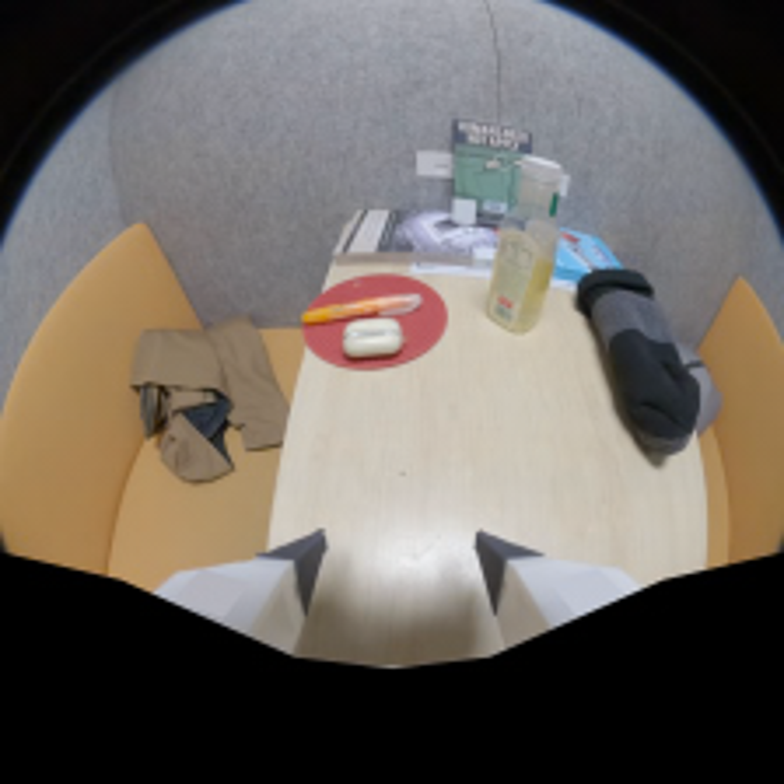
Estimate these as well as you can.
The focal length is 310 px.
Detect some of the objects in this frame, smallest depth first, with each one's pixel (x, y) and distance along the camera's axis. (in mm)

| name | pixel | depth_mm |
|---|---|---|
| clear plastic bottle | [526, 243] | 248 |
| white soap bar | [369, 337] | 302 |
| red round placemat | [421, 327] | 342 |
| orange marker pen | [393, 302] | 348 |
| green book | [484, 155] | 377 |
| magazine | [442, 246] | 425 |
| brown pants | [173, 369] | 556 |

